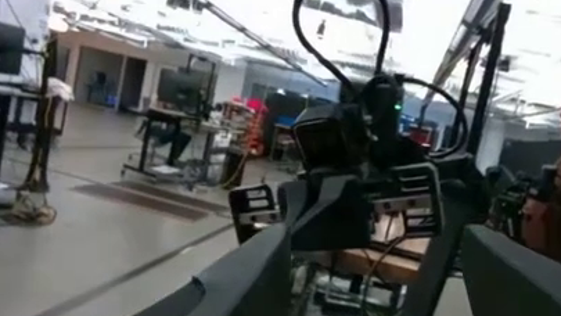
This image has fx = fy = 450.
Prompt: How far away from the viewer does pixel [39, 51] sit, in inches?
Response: 165.3

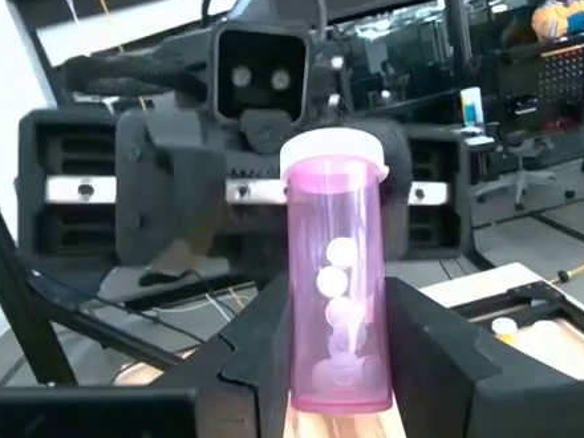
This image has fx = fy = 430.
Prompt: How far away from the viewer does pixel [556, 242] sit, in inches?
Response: 102.7

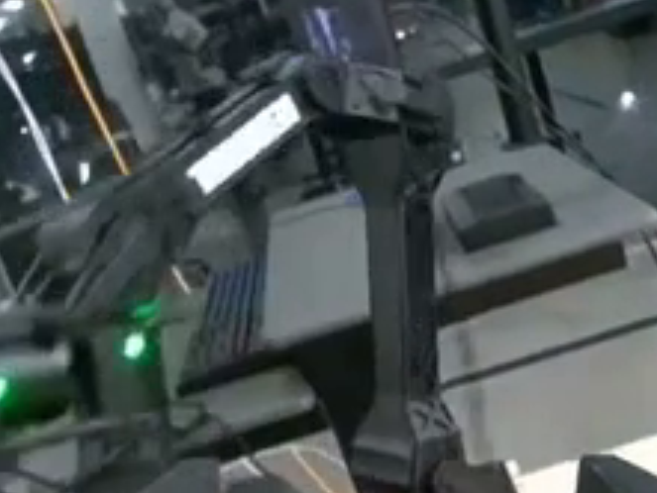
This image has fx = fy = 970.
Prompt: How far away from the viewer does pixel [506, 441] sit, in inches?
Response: 104.1

